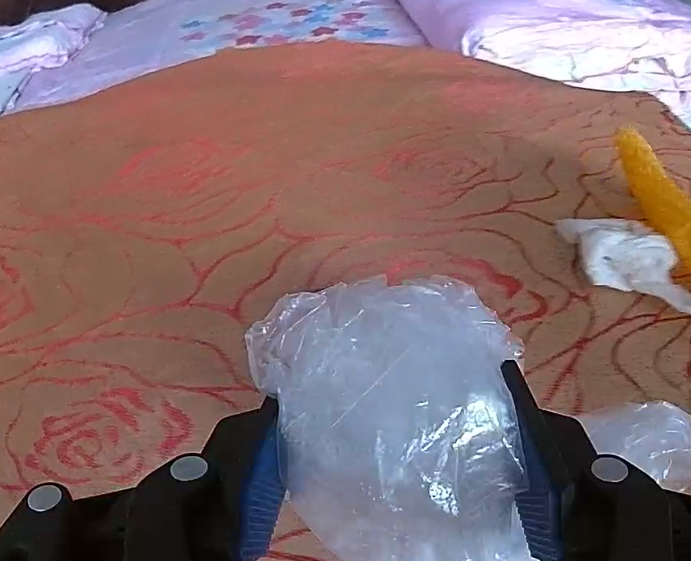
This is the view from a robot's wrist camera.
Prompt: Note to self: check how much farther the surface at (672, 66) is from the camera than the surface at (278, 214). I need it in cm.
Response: 41.1

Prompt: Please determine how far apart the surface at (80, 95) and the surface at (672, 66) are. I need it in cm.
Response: 99.9

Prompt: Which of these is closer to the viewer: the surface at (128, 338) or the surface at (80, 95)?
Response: surface at (128, 338)

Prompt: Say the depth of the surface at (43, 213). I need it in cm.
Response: 24.2

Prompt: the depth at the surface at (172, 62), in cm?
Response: 77.8

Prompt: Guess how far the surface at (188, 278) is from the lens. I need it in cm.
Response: 20.8

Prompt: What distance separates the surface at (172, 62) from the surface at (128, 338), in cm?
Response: 74.9

